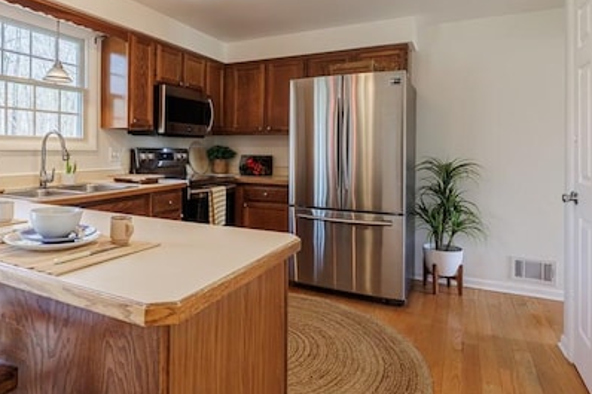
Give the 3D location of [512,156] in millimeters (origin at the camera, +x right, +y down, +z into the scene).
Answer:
(1803, -373, 3815)

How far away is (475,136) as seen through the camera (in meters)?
3.89

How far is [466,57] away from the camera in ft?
12.6

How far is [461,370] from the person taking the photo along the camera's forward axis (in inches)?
97.4

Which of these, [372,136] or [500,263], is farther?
[500,263]

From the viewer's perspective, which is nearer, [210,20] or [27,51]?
[27,51]

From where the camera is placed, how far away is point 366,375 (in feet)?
7.76

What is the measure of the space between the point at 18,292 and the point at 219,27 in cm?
342

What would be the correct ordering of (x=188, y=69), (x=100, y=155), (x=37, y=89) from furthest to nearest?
(x=188, y=69)
(x=100, y=155)
(x=37, y=89)

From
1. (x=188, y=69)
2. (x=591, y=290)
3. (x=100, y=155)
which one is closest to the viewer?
(x=591, y=290)

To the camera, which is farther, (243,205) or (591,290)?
(243,205)

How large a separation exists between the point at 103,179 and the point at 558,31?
395 centimetres

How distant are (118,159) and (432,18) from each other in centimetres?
307

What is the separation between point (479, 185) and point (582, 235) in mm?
1577

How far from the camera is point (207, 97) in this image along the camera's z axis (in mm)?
4050

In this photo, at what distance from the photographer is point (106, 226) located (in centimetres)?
132

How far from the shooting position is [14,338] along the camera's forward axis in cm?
100

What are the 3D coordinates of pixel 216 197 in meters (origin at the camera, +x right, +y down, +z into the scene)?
(-0.73, -0.01, 3.58)

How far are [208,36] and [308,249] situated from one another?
240 cm

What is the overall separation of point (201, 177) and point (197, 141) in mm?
532

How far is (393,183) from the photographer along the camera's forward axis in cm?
326

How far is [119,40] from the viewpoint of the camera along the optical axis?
3020 mm

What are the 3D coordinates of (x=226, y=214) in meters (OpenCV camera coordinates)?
(-0.68, 0.16, 3.85)
